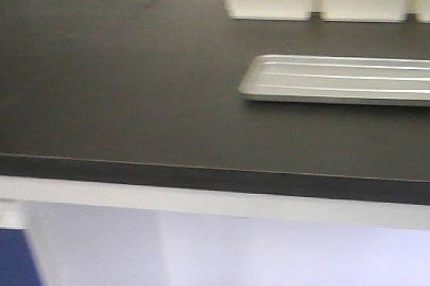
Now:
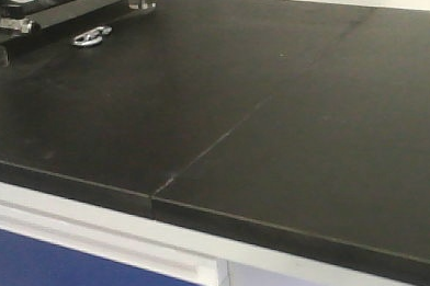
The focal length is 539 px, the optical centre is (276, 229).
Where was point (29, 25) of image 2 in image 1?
out of view
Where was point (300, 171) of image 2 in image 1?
[76, 118]
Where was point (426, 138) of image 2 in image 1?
[187, 87]
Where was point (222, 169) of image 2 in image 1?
[6, 123]
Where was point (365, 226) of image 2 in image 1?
[126, 148]
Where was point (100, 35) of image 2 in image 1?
out of view
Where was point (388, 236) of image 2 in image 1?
[143, 153]
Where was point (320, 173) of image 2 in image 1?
[94, 118]
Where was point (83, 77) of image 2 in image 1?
out of view
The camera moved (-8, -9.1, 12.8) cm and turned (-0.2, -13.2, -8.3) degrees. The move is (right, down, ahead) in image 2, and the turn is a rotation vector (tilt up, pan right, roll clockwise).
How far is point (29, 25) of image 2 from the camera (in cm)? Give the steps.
Match in image 1: out of view, so can't triangulate
Depth by eye ≈ 73.4 cm
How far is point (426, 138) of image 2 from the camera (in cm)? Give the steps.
Match in image 1: (187, 87)
Lens distortion: small
Corrected for the turn = (187, 87) rotated by (0.2, 13.2, 8.3) degrees = (333, 84)
Parallax in x = 333 - 426 = -93 px
Pixels from centre = 333 - 276 = 57 px
Depth = (focal length · move right - pixels from centre · move ahead) / parallax = (539 · (-8) - 57 · 12.8) / (-93) = (-4312 - 729.6) / (-93) = -5041.6 / (-93) = 54.2 cm
